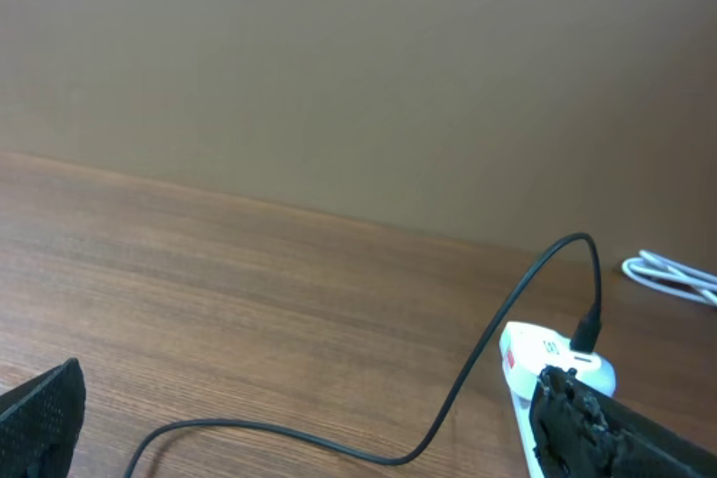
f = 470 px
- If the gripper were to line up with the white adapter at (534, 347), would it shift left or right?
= right
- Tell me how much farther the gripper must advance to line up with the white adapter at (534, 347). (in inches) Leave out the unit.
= 8
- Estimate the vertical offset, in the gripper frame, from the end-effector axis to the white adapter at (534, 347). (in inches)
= down: 6
